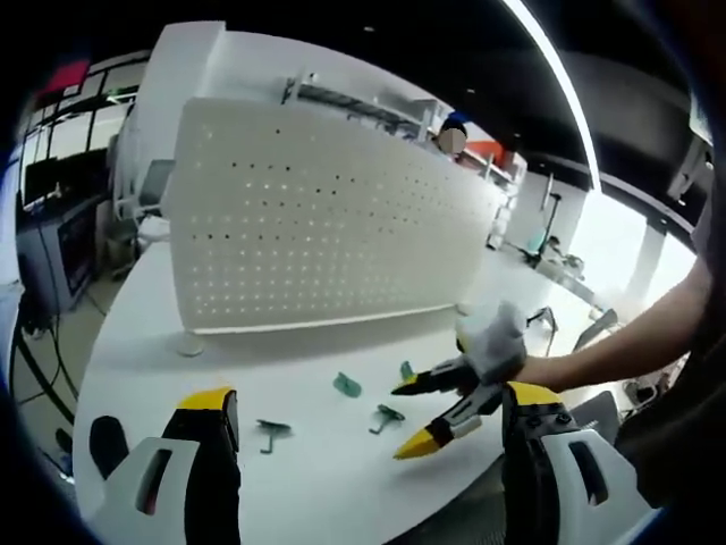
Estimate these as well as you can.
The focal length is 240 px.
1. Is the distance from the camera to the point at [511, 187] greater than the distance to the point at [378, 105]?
yes
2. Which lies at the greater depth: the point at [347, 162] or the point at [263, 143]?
the point at [347, 162]
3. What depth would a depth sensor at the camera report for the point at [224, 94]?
approx. 1.636m
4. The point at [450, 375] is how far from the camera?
approx. 0.288m
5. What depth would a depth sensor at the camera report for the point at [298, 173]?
approx. 0.312m
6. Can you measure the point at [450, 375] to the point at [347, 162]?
approx. 0.339m
